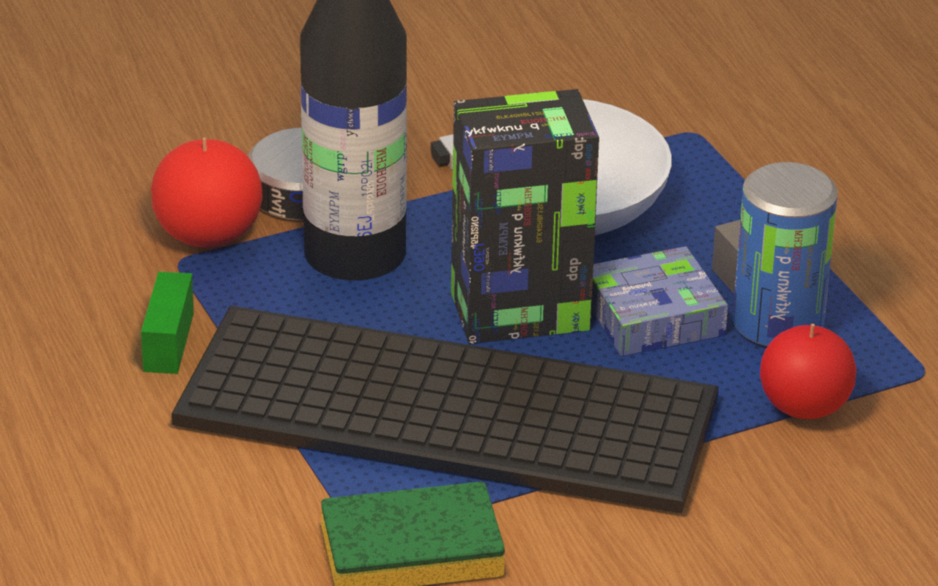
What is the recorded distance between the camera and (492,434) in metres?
2.094

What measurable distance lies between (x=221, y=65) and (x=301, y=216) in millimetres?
239

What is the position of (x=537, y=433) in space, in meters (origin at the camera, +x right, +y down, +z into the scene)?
(0.047, 0.096, 2.095)

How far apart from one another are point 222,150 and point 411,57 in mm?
302

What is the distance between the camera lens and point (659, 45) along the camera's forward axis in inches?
100.20

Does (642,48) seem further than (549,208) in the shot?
Yes

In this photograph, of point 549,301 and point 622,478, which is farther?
point 549,301

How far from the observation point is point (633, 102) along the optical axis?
8.116ft

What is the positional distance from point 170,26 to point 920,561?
0.863 m

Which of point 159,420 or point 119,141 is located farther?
point 119,141

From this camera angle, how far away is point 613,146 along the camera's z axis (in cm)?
238.0

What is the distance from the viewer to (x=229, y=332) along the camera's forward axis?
7.161ft

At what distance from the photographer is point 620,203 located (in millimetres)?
2344

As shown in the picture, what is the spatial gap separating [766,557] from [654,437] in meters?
0.125

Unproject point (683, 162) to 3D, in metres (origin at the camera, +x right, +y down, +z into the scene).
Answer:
(0.167, -0.102, 2.400)

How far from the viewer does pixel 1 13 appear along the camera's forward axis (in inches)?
101.22

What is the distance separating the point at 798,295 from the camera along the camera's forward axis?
2174 mm
